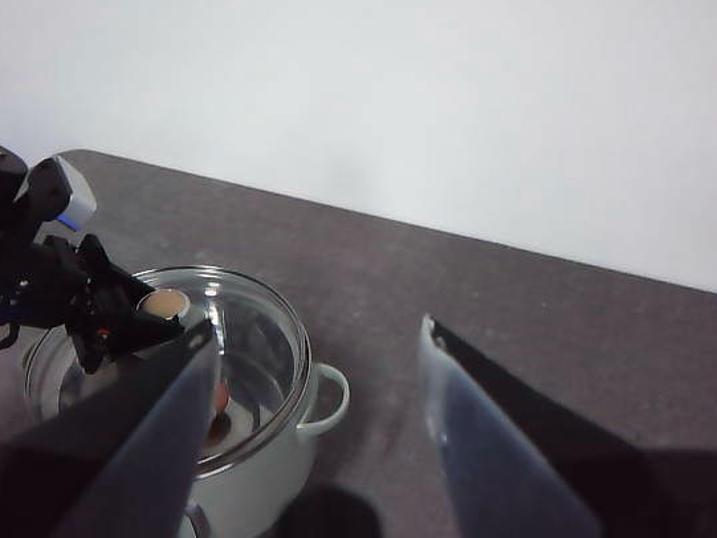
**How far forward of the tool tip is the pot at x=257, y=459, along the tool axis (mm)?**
about 250 millimetres

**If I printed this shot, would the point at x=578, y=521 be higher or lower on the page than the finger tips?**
lower

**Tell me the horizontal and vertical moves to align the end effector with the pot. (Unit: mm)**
left: 47 millimetres and down: 270 millimetres

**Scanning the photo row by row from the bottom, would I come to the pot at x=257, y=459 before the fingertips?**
yes

